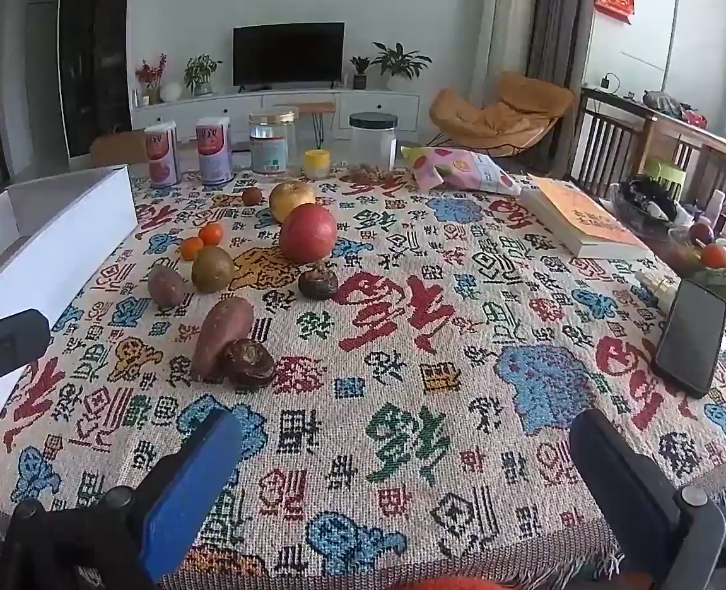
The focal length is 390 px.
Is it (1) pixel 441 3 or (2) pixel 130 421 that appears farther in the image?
(1) pixel 441 3

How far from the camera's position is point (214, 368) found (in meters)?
0.30

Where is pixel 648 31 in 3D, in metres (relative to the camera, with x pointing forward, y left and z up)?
(1.704, -1.952, 1.906)

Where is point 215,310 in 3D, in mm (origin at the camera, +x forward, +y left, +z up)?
(322, 129, -13)

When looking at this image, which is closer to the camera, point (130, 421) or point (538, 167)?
point (130, 421)

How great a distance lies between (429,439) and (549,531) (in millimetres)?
111

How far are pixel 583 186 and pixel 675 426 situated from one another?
235.4cm

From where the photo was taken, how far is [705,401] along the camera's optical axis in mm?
269

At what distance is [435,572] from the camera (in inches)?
7.26

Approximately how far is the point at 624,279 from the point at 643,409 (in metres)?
0.24

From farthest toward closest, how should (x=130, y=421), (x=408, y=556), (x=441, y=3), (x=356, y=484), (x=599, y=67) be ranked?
(x=441, y=3), (x=599, y=67), (x=130, y=421), (x=356, y=484), (x=408, y=556)

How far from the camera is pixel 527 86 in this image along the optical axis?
2137 millimetres

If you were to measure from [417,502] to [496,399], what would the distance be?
0.373 ft

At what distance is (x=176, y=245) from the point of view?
48.8cm

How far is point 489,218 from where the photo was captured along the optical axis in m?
0.57

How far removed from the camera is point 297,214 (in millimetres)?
426

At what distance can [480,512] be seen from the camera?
0.22m

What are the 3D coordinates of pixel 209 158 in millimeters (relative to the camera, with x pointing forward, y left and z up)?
(637, 283, 245)

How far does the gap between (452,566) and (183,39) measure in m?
3.55

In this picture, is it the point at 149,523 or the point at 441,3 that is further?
the point at 441,3

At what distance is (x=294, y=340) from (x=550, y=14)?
2.92 metres

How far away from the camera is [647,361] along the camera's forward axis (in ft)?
1.06

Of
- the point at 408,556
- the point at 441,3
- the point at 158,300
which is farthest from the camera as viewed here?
the point at 441,3
